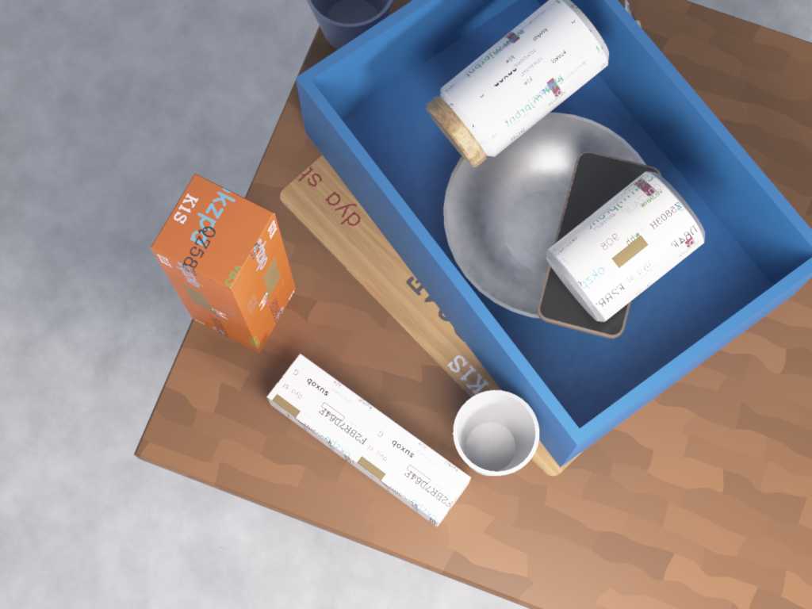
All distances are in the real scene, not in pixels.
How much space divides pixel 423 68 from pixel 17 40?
2.985 ft

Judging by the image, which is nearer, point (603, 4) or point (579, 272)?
point (579, 272)

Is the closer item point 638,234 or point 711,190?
point 638,234

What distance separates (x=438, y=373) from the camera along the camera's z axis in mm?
1200

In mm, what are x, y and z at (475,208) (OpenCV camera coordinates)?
(61, -85, 1218)

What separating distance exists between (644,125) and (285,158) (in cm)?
32.8

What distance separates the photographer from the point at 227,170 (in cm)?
191.1

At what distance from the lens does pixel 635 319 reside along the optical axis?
1.21 metres

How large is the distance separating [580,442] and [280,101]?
1.01m

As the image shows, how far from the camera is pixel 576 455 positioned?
118.0 centimetres

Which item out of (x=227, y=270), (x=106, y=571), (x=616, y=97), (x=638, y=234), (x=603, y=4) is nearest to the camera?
(x=227, y=270)

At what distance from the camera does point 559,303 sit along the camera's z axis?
115.0 centimetres

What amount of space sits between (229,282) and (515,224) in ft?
1.06

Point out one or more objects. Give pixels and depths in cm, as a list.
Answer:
- jar (518, 81): 112.5 cm
- can (626, 245): 107.6 cm

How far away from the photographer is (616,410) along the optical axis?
3.508 ft

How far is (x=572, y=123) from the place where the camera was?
120.8cm

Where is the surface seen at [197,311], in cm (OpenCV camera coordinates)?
(-17.7, 0.6, 116.3)

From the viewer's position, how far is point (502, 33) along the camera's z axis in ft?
4.20
